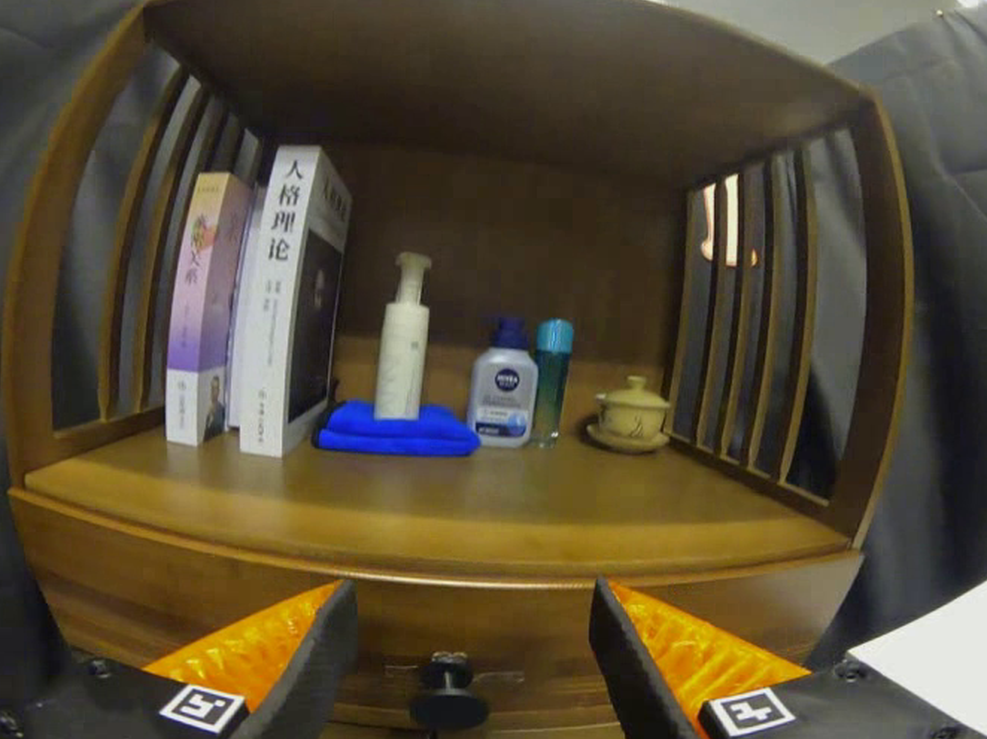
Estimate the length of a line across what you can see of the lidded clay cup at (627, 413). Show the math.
Actual size ≈ 7.7 cm
Edges: (597, 410), (668, 417)
Size in the image = √((668 - 597)² + (417 - 410)²) = 71 px
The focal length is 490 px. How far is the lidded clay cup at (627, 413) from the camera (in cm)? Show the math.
Depth = focal length · actual size / size in the image = 490 · 7.7 / 71 = 53.1 cm
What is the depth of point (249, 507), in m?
0.24
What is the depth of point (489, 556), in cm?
22.5
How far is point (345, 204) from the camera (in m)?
0.43
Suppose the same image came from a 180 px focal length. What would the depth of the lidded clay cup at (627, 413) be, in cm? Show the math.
Depth = focal length · actual size / size in the image = 180 · 7.7 / 71 = 19.5 cm
